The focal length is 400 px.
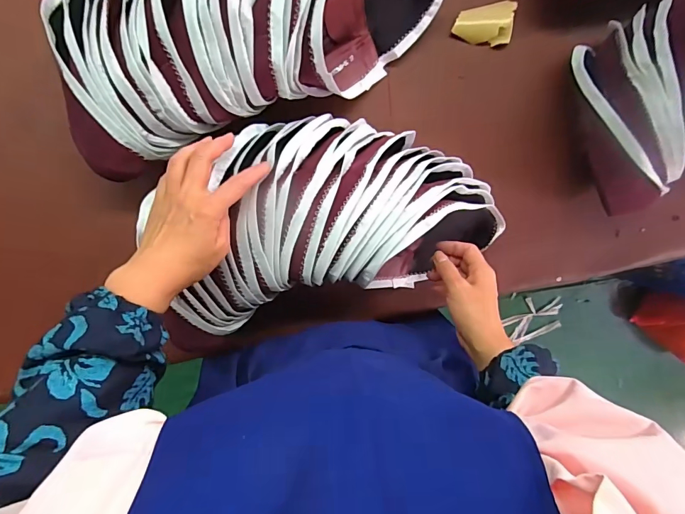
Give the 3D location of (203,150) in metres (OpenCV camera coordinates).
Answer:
(-0.143, -0.110, 0.415)

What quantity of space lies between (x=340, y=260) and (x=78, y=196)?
1.360 feet

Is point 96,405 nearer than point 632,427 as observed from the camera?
No

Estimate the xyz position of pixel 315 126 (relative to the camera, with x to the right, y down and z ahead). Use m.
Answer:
(-0.034, -0.160, 0.493)

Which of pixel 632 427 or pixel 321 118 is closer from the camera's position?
pixel 632 427

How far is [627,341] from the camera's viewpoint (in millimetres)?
1545

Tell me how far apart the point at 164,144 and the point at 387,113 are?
309 millimetres

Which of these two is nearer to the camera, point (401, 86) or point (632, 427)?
point (632, 427)

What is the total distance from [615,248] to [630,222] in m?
0.050

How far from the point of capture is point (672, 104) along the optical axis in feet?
1.622

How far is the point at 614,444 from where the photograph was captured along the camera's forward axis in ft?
0.690

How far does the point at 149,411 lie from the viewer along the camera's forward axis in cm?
28.6

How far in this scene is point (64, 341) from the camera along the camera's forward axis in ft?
1.042

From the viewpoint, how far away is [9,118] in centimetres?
56.3

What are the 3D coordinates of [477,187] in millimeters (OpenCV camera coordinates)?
(179, -91, 530)

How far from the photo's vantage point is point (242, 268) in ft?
1.516

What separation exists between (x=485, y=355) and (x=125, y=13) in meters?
0.527

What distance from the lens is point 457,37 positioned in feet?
1.923

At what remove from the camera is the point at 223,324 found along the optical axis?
50.2 centimetres

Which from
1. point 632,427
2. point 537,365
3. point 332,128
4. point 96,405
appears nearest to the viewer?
point 632,427

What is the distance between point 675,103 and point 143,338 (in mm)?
651

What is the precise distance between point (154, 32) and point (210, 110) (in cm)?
9.0

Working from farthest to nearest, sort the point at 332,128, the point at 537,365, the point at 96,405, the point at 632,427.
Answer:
the point at 332,128 > the point at 537,365 > the point at 96,405 > the point at 632,427
